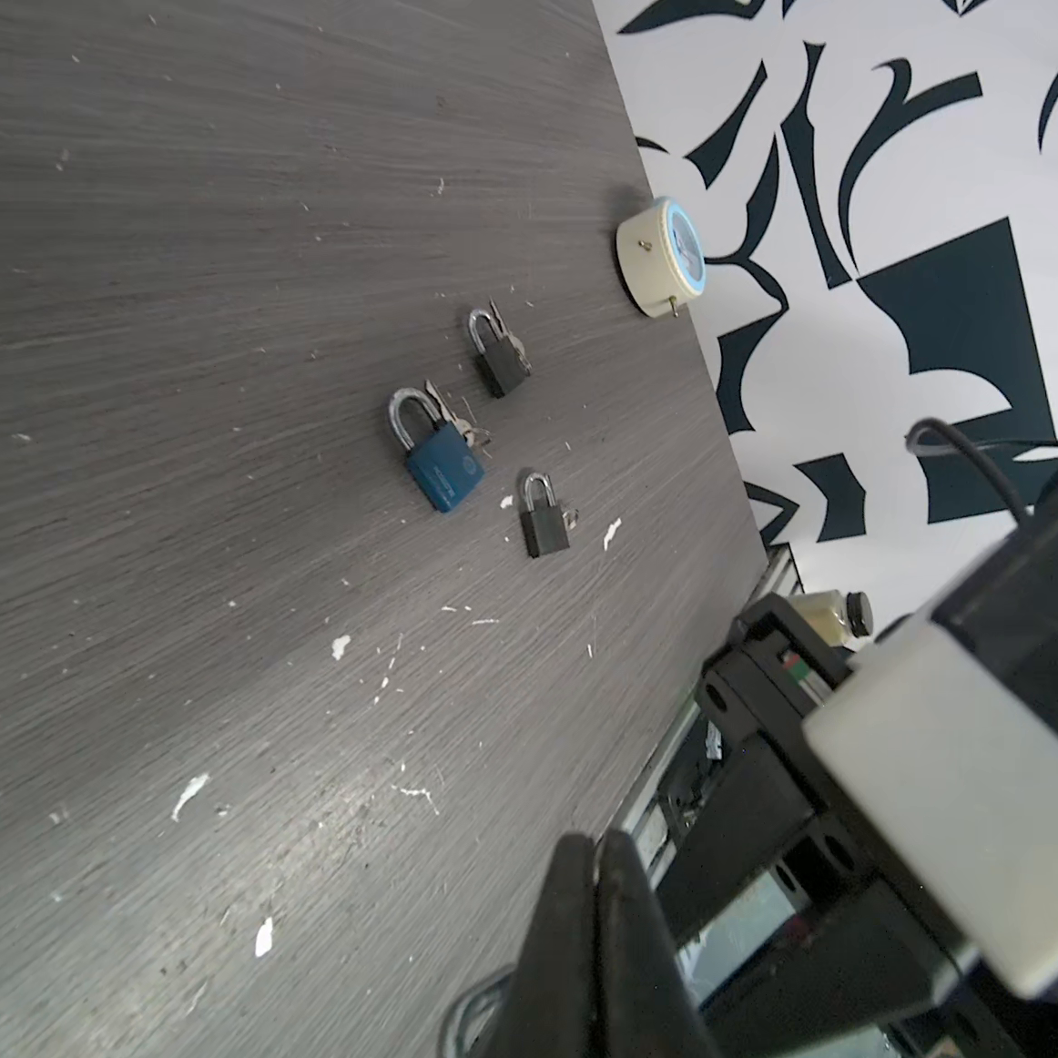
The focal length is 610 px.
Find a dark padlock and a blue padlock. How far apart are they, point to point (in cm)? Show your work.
Dark padlock: pixel (503, 366), depth ≈ 38.8 cm
Blue padlock: pixel (442, 464), depth ≈ 32.9 cm
Gap in the image plane ≈ 6.8 cm
Depth gap = 38.8 - 32.9 = 5.9 cm
Straight-line distance = √(gap in the image plane² + depth gap²) = √(6.8² + 5.9²) = 9.0 cm
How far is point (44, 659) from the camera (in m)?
0.197
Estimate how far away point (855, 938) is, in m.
0.118
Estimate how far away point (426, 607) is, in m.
0.319
